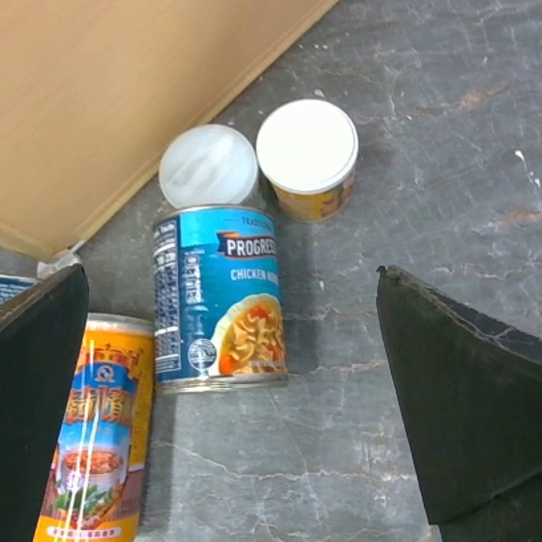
Q1. Listing the orange-and-blue can at (x=96, y=435) and the blue soup can at (x=217, y=296) by position from left to right, someone accidentally reversed the order. Which ended up first, the blue soup can at (x=217, y=296) or the orange-and-blue can at (x=96, y=435)?
A1. the blue soup can

Q2. Quick one, camera's view: which side of the white-lidded can at (x=307, y=150) is farther from the gripper, left or right?
A2. right

Q3. Printing this photo line by line beginning at the top, would the white-lidded can at (x=307, y=150) start printing later than the blue soup can at (x=217, y=296)?
A3. no

Q4. In pixel coordinates where y counts downward from the top row, which of the blue soup can at (x=217, y=296) or the white-lidded can at (x=307, y=150) has the smaller y value?
A4. the white-lidded can

Q5. Are both of these false from the camera's view: 'the white-lidded can at (x=307, y=150) is right of the gripper' and 'the gripper is left of the white-lidded can at (x=307, y=150)'?
A5. no

